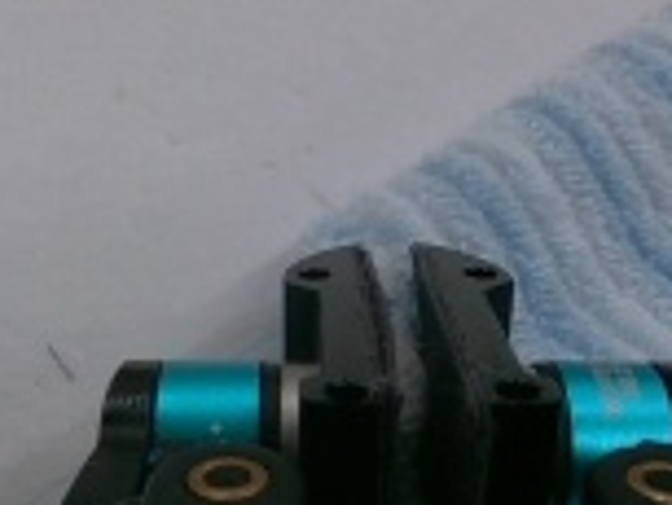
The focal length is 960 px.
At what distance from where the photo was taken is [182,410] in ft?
0.262

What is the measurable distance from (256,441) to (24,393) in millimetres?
42

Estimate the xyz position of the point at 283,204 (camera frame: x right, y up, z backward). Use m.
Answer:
(-0.007, 0.007, -0.133)

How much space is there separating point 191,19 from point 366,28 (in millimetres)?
29

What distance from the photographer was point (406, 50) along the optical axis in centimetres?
15.6

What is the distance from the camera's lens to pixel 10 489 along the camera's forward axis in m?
0.102

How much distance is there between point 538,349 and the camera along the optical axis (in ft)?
0.367

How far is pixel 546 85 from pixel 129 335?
0.066 meters

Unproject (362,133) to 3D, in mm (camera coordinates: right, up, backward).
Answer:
(4, 18, -144)

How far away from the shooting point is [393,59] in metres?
0.154

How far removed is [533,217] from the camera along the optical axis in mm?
121

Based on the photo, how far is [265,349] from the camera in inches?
4.68

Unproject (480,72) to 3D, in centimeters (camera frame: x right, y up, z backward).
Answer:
(2.3, 2.9, -15.6)

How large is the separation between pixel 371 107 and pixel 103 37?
0.138ft

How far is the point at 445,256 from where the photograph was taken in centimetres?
10.0

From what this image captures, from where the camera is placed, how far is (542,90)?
133 millimetres

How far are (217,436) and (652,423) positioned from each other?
1.43 inches
